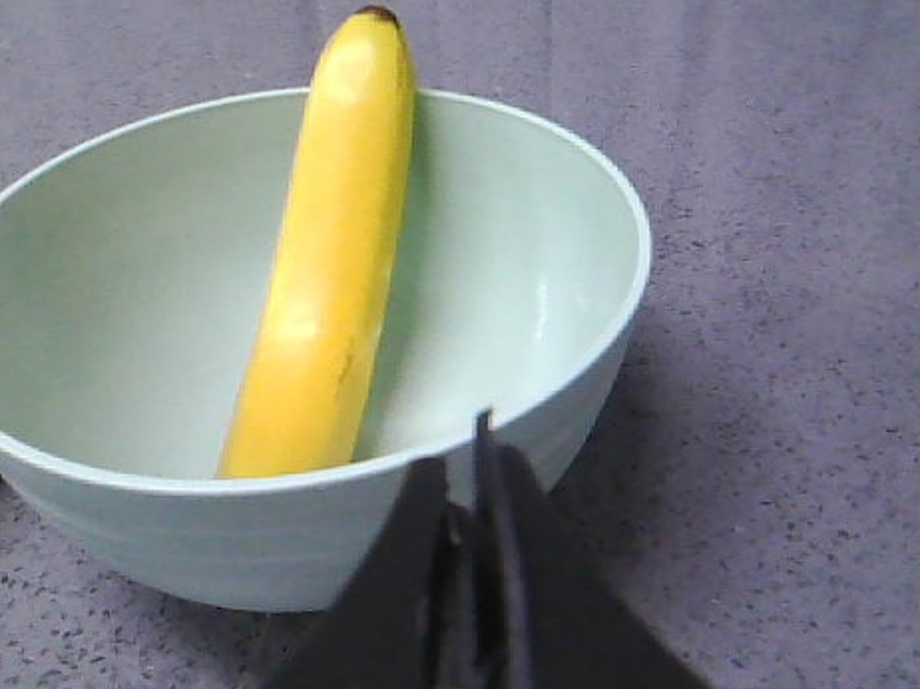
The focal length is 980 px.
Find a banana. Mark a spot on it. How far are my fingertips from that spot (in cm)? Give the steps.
Where the fingertips would meet: pixel (474, 528), depth ≈ 11.7 cm
Banana: pixel (303, 393), depth ≈ 29.7 cm
Forward = object depth - fingertip depth = 29.7 - 11.7 = 18.0 cm
Right of the fingertips ≈ -4.7 cm
Down from the fingertips ≈ 0.9 cm
Distance = √(forward² + right² + down²) = √(18.0² + (-4.7)² + 0.9²) = 18.6 cm
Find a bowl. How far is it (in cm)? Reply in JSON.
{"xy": [94, 303], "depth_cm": 32.7}
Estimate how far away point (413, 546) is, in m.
0.090
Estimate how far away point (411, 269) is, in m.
0.370
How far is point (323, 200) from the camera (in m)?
0.320
